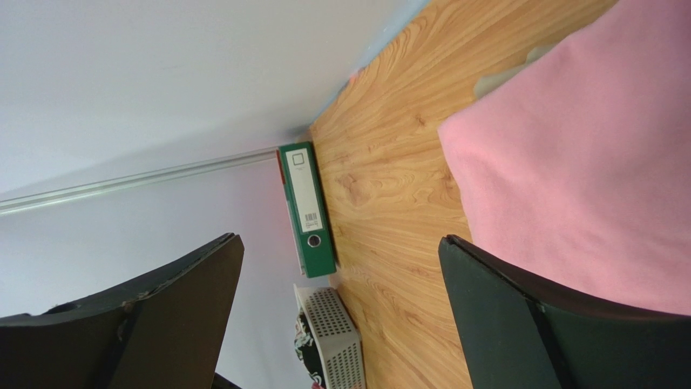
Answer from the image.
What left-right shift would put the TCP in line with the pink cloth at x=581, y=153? Probably 12.5 centimetres to the right.
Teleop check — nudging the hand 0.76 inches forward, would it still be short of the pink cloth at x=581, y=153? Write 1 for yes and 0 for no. 1
